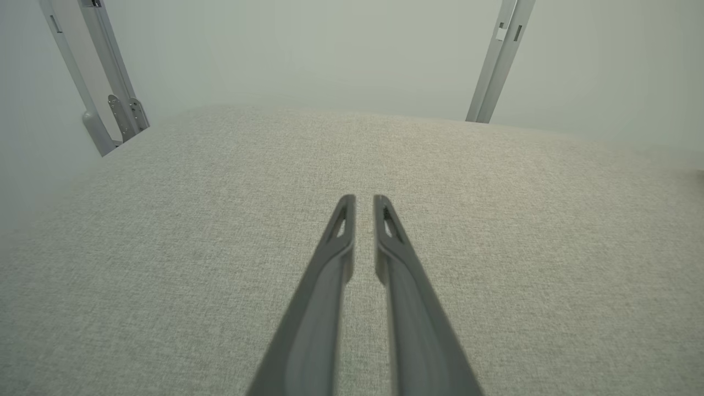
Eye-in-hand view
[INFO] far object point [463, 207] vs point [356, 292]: point [463, 207]
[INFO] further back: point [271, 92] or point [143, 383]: point [271, 92]
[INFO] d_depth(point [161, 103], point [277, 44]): 11.1 centimeters
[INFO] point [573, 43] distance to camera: 62.6 centimeters
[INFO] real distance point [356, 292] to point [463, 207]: 13.6 centimeters
